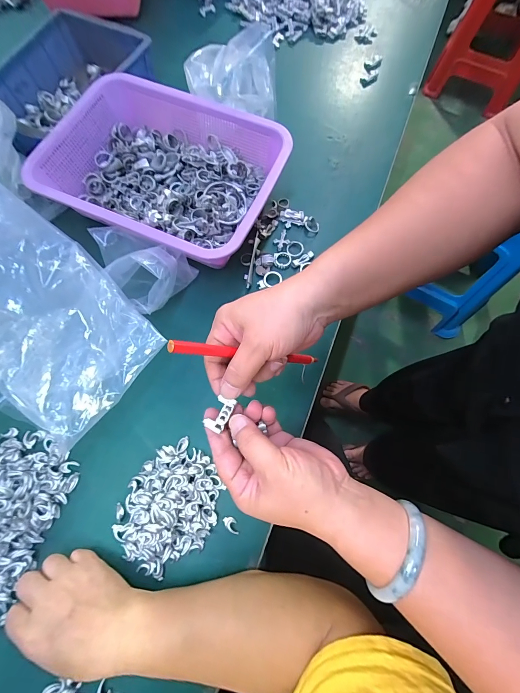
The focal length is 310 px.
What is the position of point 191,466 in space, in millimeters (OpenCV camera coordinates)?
(-77, 134, 347)

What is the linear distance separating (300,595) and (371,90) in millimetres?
733

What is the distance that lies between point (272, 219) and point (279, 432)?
321 mm

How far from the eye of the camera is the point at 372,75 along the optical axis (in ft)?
1.768

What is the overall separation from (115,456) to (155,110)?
0.476 meters

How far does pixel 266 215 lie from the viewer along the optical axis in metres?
0.458

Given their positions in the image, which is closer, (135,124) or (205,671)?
(205,671)

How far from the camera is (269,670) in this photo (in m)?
0.254

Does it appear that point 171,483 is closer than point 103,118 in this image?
Yes

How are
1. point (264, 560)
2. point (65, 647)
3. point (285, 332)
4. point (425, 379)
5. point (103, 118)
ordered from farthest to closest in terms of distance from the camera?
1. point (425, 379)
2. point (103, 118)
3. point (264, 560)
4. point (65, 647)
5. point (285, 332)

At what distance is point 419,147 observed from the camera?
1456 millimetres

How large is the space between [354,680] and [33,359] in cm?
42.3

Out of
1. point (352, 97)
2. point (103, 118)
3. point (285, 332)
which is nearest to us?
point (285, 332)

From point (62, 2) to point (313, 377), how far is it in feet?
2.561

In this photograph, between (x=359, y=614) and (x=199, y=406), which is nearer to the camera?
(x=359, y=614)

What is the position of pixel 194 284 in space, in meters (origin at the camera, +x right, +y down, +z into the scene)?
(-0.090, -0.085, 0.423)

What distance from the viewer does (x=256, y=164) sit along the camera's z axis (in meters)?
0.447

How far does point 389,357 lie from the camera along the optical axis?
1.202 metres

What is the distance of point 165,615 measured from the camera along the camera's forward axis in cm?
27.5

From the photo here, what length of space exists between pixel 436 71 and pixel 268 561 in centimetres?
211.4

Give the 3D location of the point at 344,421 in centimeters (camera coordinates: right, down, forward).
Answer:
(28.4, 25.1, 103.6)

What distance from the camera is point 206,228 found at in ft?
1.357

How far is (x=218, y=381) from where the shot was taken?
255mm
